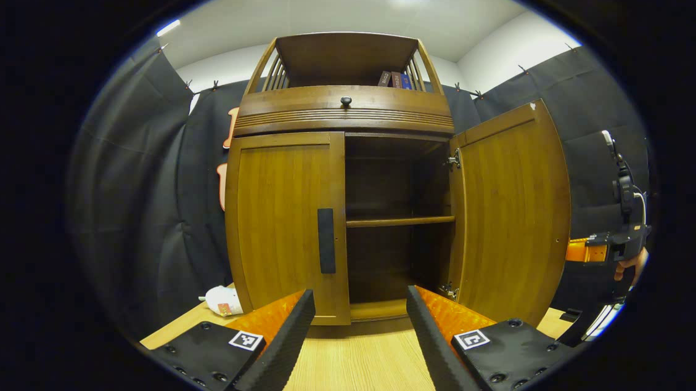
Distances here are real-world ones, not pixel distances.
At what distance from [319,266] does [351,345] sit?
255 mm

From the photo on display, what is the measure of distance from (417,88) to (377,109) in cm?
39.7

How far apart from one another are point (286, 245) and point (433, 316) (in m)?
0.367

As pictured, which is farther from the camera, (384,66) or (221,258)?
(221,258)

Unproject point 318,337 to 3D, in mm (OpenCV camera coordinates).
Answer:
(-84, 411, 379)

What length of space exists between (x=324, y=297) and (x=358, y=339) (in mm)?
168

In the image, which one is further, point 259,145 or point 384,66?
point 384,66

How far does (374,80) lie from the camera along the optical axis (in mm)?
829

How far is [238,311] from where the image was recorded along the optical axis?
443 mm

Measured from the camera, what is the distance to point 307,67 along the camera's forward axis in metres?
0.725

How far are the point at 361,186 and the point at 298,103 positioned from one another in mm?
384

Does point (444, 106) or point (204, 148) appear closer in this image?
point (444, 106)

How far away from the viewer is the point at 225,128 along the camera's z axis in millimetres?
879

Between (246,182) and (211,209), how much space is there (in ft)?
2.421

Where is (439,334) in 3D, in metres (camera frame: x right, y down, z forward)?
(0.045, 0.080, 0.068)

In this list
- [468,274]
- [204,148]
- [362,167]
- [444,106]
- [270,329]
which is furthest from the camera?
[204,148]

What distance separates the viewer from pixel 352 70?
75.1 cm

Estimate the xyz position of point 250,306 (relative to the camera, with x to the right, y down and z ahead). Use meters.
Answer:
(-0.253, 0.313, 0.380)

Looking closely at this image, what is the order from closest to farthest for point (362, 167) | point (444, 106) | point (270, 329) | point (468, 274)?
point (270, 329) → point (468, 274) → point (444, 106) → point (362, 167)

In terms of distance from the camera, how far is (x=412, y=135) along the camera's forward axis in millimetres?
413

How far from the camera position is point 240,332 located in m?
0.067

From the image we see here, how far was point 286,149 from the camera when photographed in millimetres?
398

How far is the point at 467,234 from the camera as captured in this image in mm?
355
